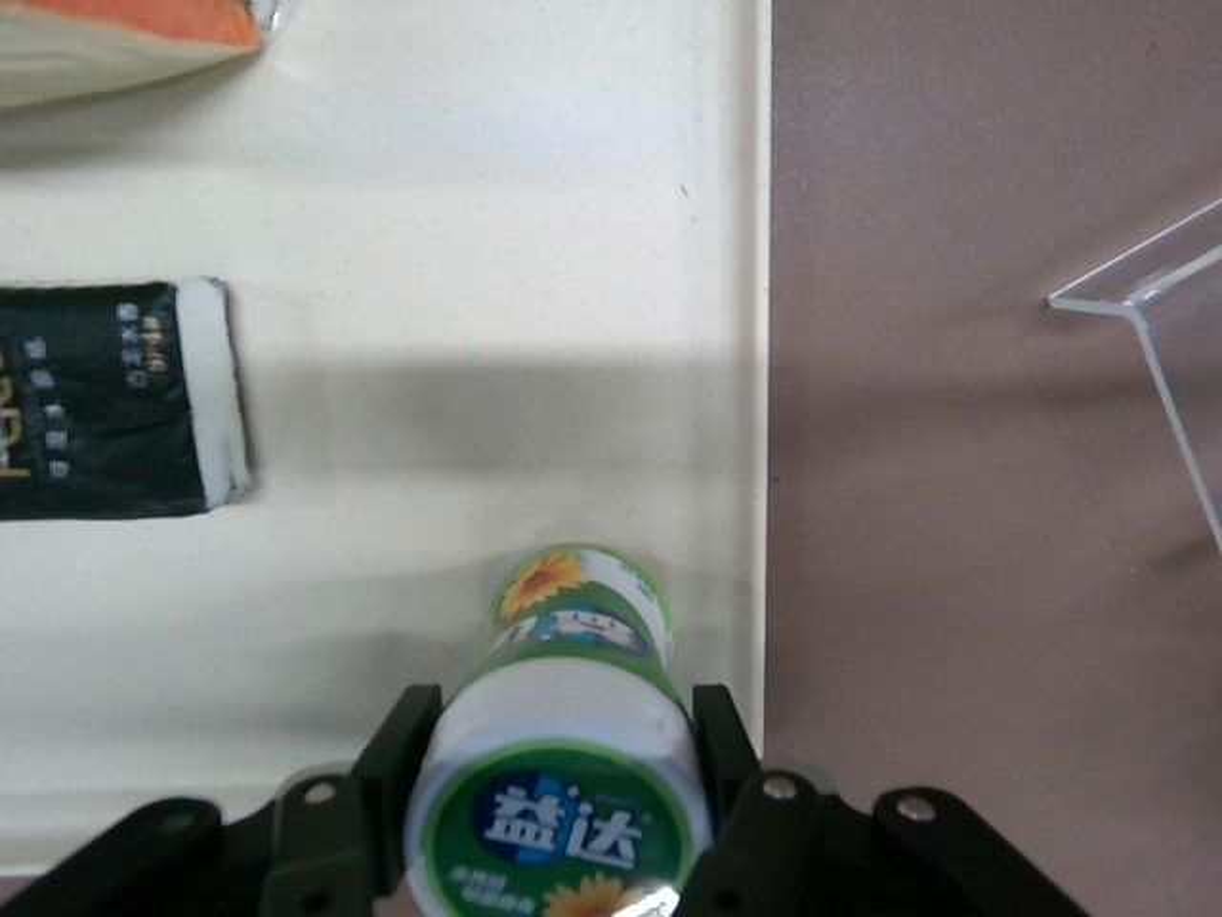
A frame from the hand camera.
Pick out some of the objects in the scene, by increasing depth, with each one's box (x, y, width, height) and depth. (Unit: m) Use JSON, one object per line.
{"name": "black tissue packet", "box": [0, 279, 250, 241], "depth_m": 0.159}
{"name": "white tray", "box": [0, 0, 769, 873], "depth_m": 0.181}
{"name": "clear acrylic box", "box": [1048, 201, 174, 349], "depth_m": 0.184}

